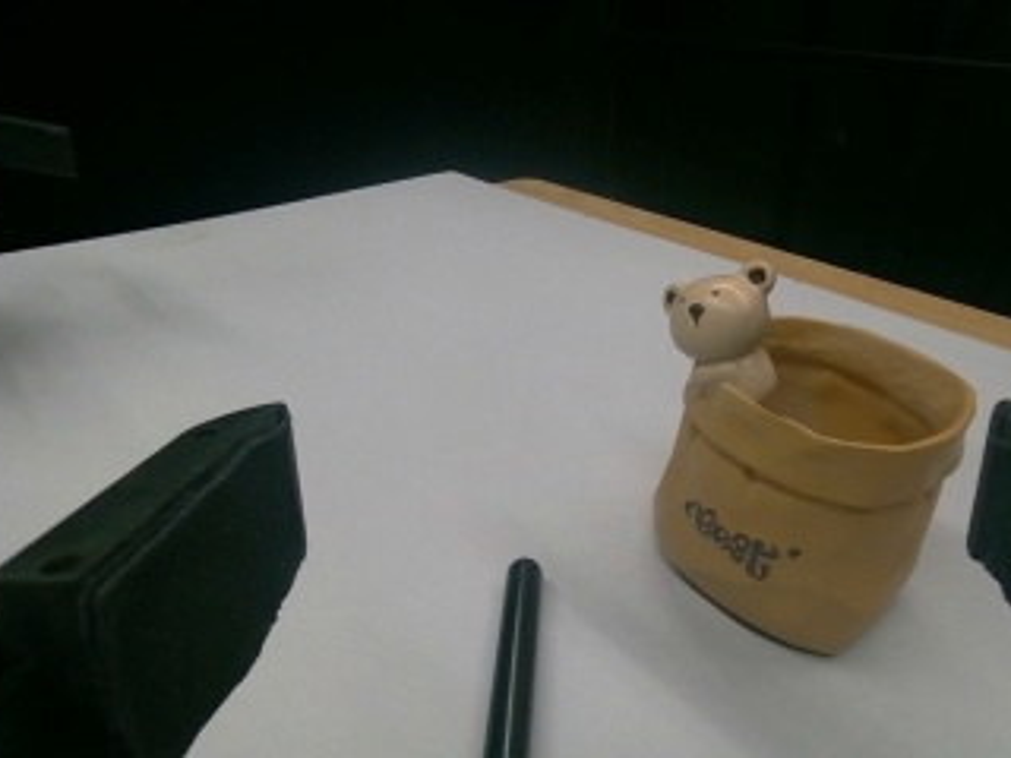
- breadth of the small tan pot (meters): 0.072
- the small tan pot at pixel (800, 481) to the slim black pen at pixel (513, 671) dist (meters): 0.093
